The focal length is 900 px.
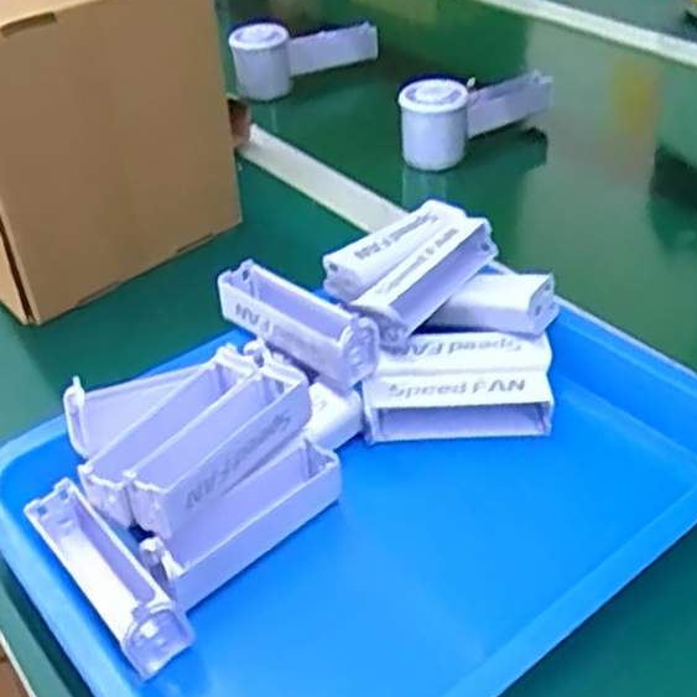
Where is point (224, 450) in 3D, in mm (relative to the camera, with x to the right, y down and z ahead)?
(-57, 47, 414)

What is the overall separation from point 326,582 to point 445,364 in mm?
141

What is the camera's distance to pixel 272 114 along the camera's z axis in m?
0.96

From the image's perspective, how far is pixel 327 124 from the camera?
1039 millimetres

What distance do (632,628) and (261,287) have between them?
10.55 inches

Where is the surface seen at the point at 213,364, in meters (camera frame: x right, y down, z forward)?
(-0.069, 0.008, 0.465)

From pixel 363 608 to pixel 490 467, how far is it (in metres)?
0.10

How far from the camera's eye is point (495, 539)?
0.46 metres

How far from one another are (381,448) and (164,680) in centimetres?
16.5

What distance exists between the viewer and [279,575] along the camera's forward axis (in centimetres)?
43.6

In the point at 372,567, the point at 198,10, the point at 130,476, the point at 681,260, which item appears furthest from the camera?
the point at 681,260

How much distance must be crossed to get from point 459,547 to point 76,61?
403 millimetres

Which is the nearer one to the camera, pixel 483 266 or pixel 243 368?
pixel 243 368

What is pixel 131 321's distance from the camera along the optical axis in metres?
0.64

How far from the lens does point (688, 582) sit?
0.42 meters

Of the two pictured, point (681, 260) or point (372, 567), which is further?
point (681, 260)

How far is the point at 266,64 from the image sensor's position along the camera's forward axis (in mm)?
942

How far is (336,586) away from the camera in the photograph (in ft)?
1.46

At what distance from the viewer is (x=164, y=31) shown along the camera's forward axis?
2.104 feet

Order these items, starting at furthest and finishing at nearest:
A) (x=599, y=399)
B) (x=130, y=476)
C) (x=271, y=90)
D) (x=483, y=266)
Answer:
(x=271, y=90) → (x=483, y=266) → (x=599, y=399) → (x=130, y=476)

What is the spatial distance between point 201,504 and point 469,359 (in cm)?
18.3

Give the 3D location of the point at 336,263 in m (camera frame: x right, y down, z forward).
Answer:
(-0.007, -0.051, 0.538)
